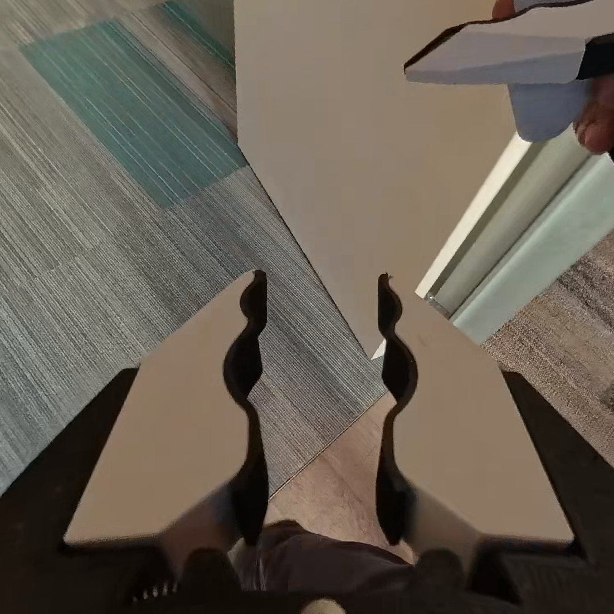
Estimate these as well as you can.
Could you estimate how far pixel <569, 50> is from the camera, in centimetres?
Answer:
Its depth is about 15.8 centimetres.
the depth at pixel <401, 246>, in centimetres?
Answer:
Somewhere near 93.8 centimetres.
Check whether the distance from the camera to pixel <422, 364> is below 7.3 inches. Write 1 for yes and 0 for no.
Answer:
1
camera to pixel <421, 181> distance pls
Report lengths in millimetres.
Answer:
About 806 millimetres from the camera.
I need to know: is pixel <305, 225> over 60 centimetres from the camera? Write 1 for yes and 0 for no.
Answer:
1
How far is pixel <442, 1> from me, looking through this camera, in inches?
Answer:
I'd estimate 24.8 inches.
